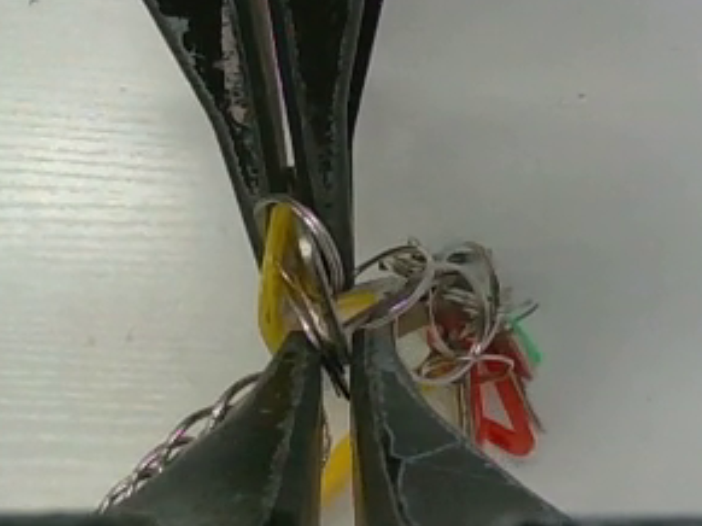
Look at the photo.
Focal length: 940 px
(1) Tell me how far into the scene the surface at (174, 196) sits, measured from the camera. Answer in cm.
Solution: 25.8
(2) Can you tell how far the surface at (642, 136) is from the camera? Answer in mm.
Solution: 268
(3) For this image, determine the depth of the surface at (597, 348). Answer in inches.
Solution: 10.1
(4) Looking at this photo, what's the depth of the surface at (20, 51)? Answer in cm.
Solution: 26.3
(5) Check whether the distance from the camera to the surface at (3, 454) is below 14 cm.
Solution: no
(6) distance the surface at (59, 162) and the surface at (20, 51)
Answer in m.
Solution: 0.035
